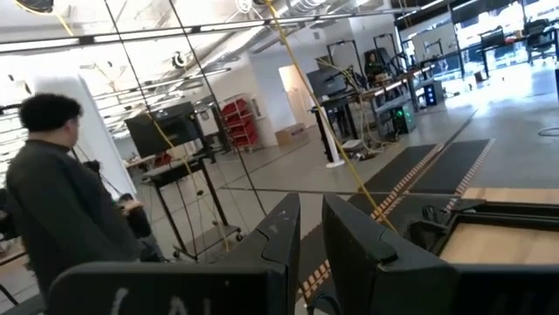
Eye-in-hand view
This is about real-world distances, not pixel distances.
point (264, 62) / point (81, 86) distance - 3.31 m.
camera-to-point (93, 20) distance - 3.35 m.
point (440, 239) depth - 0.58 m.
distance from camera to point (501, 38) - 4.70 m.
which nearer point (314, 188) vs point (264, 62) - Point (314, 188).
